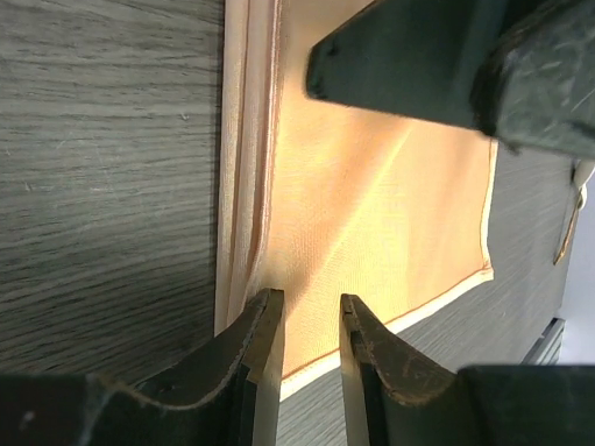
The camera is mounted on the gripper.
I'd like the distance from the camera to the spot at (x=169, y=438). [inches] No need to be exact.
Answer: 2 in
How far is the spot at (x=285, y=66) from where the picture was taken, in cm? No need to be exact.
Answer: 14 cm
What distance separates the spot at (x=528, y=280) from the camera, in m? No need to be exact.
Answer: 0.47 m
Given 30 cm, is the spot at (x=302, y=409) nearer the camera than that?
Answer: yes
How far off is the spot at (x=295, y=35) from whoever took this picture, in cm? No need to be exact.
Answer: 14 cm
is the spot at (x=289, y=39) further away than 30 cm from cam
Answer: no
